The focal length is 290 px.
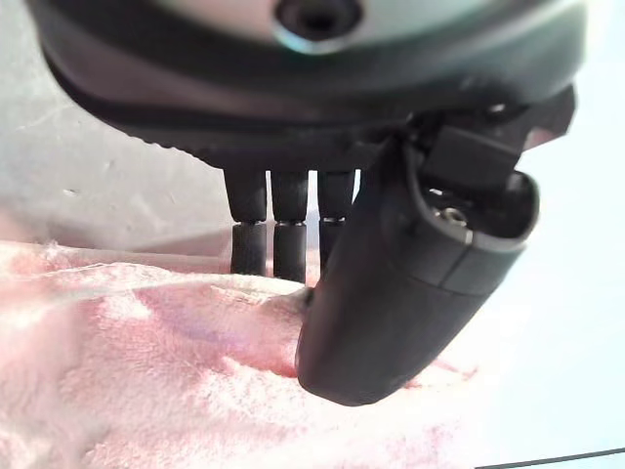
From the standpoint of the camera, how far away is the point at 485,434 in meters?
0.23

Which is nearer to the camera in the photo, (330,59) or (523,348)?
(330,59)

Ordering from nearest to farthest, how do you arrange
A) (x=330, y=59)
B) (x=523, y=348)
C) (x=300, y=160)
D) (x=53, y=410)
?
(x=330, y=59)
(x=300, y=160)
(x=53, y=410)
(x=523, y=348)

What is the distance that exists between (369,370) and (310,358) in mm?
20

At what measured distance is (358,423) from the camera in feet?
0.49

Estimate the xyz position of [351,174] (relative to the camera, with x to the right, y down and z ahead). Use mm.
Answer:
(15, -27, 114)

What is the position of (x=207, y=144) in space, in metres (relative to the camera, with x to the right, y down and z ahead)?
(-0.023, -0.022, 0.065)

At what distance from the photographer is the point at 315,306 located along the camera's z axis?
7.9 centimetres

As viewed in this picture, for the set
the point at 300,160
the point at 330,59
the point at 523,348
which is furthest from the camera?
the point at 523,348

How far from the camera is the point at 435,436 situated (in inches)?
6.21

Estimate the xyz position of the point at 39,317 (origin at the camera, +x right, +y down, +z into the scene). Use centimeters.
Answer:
(-13.1, 3.5, 14.1)

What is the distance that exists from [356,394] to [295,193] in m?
0.08

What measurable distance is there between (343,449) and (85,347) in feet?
0.44

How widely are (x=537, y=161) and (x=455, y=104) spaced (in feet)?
0.57

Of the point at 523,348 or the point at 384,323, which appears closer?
the point at 384,323

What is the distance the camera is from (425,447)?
16.1 centimetres

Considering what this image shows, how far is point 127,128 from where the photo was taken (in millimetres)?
63

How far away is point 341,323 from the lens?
2.72 inches

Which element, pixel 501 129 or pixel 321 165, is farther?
pixel 321 165

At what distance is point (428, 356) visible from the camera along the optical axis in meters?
0.07

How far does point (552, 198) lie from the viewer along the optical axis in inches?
7.24

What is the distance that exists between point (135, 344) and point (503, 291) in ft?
0.71

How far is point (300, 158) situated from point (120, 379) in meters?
0.13
